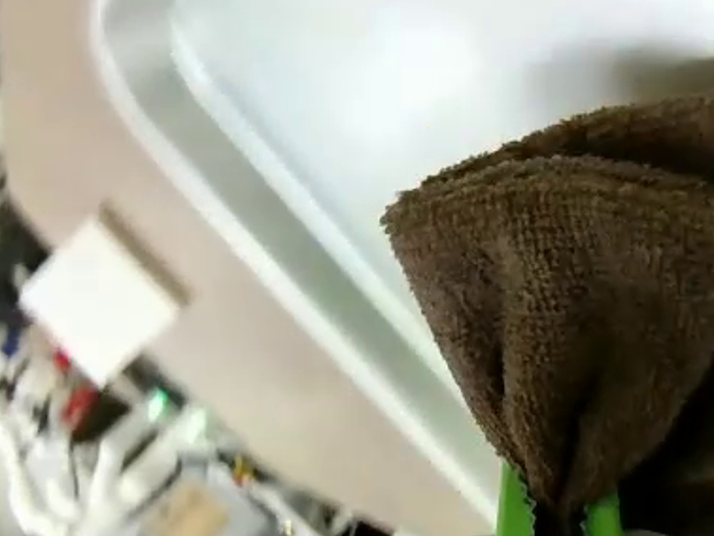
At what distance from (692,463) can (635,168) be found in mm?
62

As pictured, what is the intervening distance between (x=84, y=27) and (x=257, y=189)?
0.125m

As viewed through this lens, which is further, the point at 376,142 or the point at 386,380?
the point at 386,380

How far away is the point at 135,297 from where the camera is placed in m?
0.522

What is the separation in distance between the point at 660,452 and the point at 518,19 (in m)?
0.093

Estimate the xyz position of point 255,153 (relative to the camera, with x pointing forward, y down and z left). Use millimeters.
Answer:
(263, -44, 39)

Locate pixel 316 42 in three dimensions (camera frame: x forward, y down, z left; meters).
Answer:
(0.190, -0.064, 0.012)

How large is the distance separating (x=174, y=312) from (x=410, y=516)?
0.887 ft

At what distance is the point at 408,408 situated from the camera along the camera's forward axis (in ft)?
0.953

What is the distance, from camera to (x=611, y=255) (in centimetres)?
10.1

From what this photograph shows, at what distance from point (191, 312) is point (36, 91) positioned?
0.222 metres

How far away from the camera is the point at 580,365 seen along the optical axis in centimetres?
10.7

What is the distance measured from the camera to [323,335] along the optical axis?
288mm

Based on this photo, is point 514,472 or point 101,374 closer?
point 514,472

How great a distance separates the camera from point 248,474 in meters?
2.388

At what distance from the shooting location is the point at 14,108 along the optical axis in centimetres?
50.8

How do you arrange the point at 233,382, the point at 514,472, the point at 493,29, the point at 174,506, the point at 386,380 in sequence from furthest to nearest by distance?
1. the point at 174,506
2. the point at 233,382
3. the point at 386,380
4. the point at 493,29
5. the point at 514,472

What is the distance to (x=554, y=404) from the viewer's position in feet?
0.357

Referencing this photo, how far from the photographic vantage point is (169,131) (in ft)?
0.848

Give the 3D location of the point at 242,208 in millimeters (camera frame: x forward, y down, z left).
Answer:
(268, -23, 45)

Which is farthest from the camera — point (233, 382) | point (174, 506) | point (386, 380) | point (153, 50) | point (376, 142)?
point (174, 506)

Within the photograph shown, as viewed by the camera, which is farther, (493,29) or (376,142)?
(376,142)

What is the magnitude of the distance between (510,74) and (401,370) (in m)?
0.166
